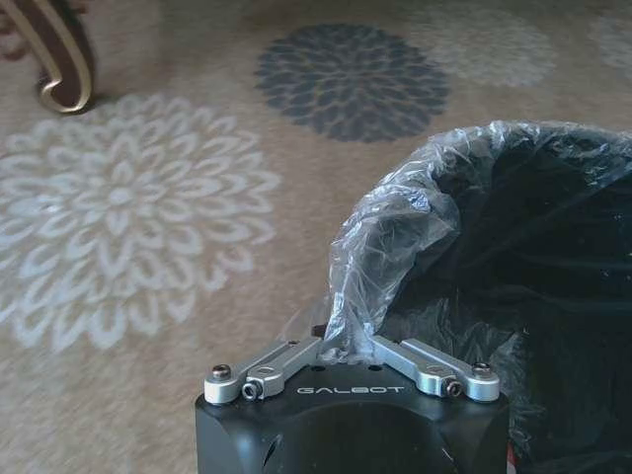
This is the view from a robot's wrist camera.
**Question:** Work out how far the curved table leg at x=61, y=59 is from the point at x=173, y=383.
[A] 31.1 inches [B] 19.5 inches [C] 49.7 inches
**Answer:** B

**Question:** Tell me: the curved table leg at x=61, y=59 or the point at x=147, y=284, which is nearer the camera?
[A] the point at x=147, y=284 [B] the curved table leg at x=61, y=59
**Answer:** A

**Question:** how far away is the point at x=610, y=46 from the camera in this shot
[A] 35.0 inches [B] 24.6 inches
**Answer:** A

**Question:** What is the Euclidean distance between the point at x=456, y=121 and the point at x=147, y=284?
[A] 11.2 inches [B] 96.6 inches [C] 22.9 inches [D] 47.1 inches
**Answer:** C

**Question:** What depth would a depth sensor at the camera report for the point at x=103, y=406?
[A] 9.1 inches [B] 28.1 inches [C] 16.0 inches [D] 49.3 inches
**Answer:** C

**Question:** Say the depth of the point at x=274, y=55.
[A] 46.7 inches [B] 30.2 inches
**Answer:** B

**Question:** Which is the more faraway one, the point at x=115, y=263 or the point at x=173, y=383?
[A] the point at x=173, y=383 [B] the point at x=115, y=263
**Answer:** B

